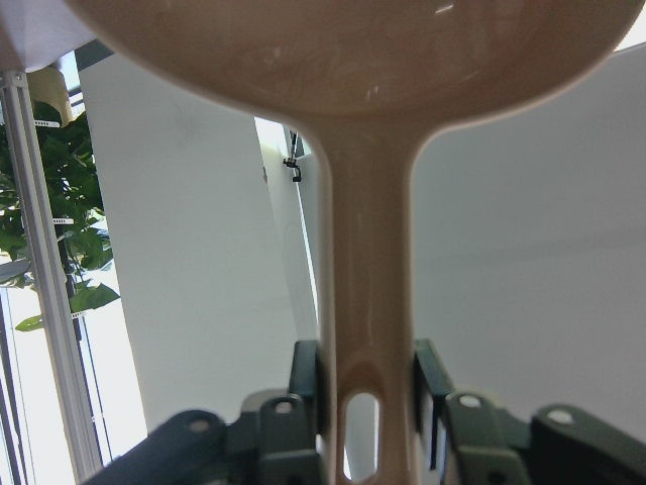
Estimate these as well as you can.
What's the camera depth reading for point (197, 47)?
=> Approx. 187 mm
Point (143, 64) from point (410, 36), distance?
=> Approx. 107 mm
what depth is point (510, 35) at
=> Approx. 189 mm
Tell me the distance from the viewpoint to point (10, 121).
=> Approx. 716 mm
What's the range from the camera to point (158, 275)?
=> Approx. 1808 mm
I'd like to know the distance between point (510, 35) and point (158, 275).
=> Approx. 1790 mm
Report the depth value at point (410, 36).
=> Approx. 198 mm
